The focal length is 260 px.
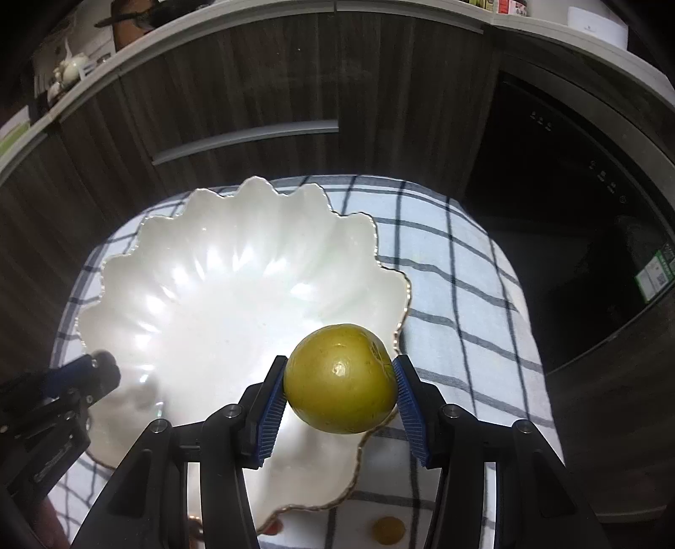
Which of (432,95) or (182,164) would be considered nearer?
(432,95)

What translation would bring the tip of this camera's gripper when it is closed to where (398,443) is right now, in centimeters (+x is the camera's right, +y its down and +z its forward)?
(3.9, 7.2, 3.0)

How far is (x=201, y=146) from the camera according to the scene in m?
0.576

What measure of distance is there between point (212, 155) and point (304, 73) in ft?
1.135

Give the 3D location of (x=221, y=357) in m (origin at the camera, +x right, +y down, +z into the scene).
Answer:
(-0.099, 0.055, 0.193)

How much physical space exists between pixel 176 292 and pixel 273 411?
0.672 ft

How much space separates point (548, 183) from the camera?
1.168 ft

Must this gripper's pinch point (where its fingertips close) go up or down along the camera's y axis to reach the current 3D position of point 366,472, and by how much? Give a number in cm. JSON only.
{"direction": "down", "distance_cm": 9.1}

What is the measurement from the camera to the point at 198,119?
1.649ft

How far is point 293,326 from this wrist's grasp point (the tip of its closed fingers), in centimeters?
8.9

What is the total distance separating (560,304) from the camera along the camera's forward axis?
0.373 metres

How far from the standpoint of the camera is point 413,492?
0.450ft

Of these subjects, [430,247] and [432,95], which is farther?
[432,95]

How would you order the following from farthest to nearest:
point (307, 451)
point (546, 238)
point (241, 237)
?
point (546, 238) → point (241, 237) → point (307, 451)

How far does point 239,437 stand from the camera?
6.6 centimetres

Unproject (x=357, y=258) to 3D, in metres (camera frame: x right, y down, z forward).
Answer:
(0.012, -0.024, 0.191)

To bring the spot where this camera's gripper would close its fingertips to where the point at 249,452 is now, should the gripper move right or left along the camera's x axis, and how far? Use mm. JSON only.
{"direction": "left", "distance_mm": 27}

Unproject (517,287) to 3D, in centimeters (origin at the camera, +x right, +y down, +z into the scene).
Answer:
(18.6, -0.4, 22.9)

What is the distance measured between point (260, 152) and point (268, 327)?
0.612 m

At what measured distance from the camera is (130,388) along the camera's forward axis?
0.529 ft

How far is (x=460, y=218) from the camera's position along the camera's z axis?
0.908 ft

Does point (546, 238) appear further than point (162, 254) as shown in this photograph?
Yes

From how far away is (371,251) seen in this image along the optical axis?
0.595 feet

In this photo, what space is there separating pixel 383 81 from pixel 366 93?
2.15 inches

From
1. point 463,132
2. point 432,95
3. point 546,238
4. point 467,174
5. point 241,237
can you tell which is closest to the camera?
point 241,237

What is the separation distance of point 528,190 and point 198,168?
87.6 cm

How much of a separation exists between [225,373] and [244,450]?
14.2 cm
